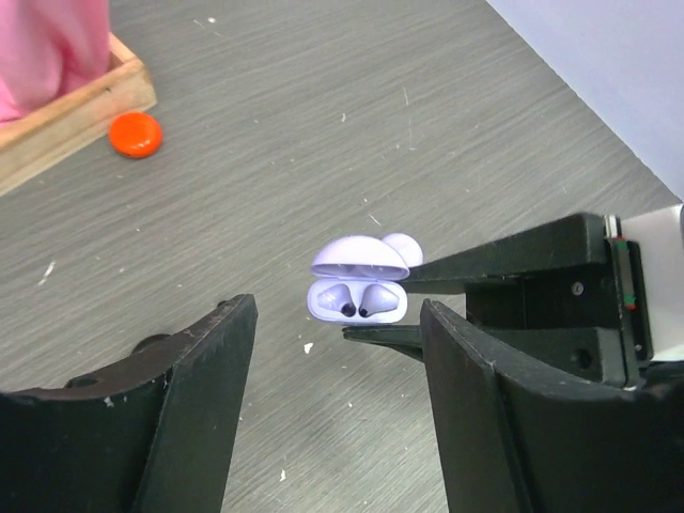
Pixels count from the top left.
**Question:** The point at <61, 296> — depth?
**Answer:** 14.2 inches

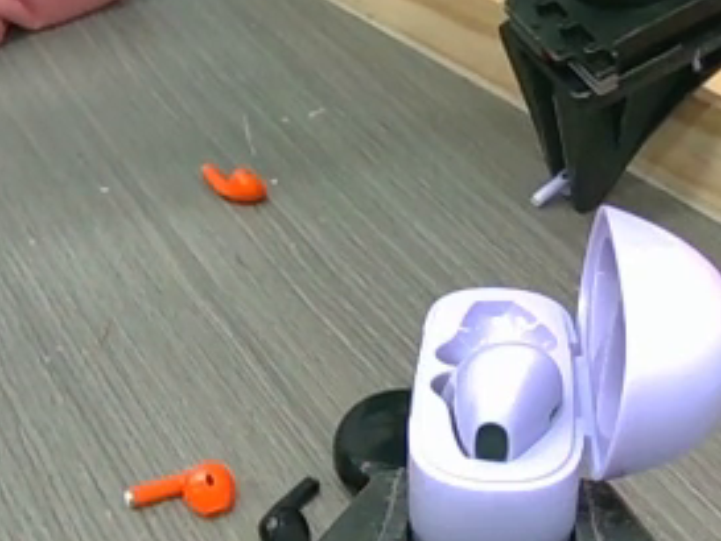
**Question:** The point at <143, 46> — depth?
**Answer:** 22.9 inches

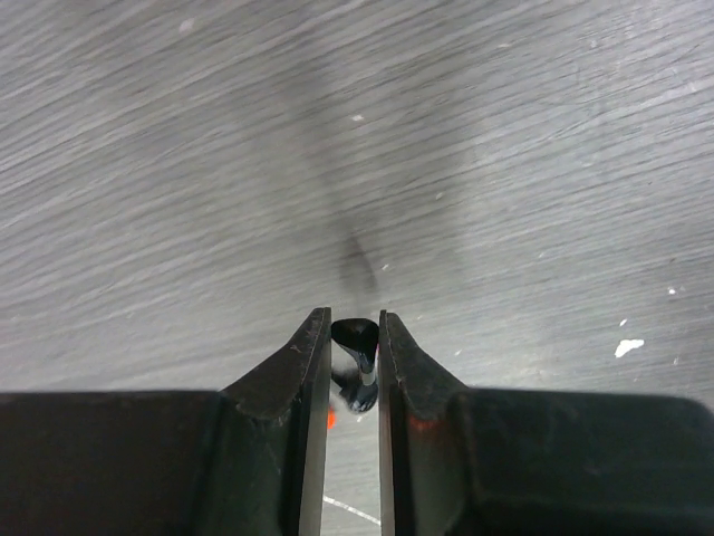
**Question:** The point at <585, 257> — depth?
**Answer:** 5.7 inches

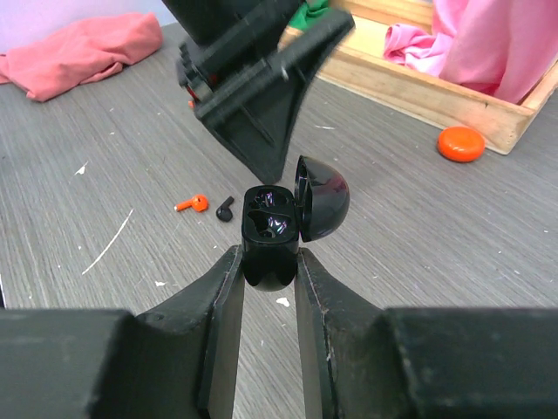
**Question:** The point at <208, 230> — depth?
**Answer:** 12.9 inches

